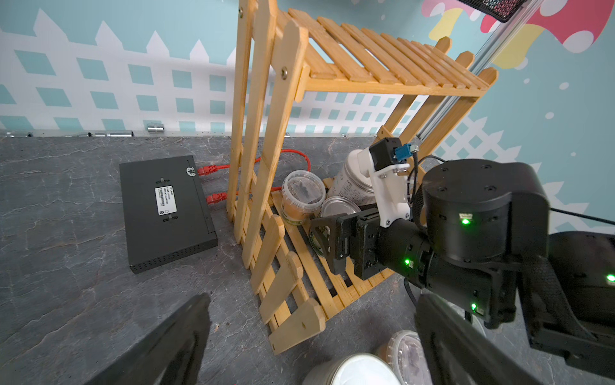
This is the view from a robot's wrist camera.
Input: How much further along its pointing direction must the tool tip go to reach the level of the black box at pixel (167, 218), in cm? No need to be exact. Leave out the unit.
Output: 18
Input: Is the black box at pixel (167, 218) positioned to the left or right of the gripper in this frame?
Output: left
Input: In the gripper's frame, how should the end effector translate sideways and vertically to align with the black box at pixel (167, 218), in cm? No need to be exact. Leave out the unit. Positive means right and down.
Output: -20, 8
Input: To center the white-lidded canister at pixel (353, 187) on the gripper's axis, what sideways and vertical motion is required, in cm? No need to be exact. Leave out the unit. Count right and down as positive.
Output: 7, 7
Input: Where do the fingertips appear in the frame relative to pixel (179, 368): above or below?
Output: above
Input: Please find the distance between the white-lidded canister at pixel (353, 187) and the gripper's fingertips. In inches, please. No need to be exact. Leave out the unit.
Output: 11
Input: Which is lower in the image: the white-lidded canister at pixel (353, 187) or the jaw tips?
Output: the jaw tips
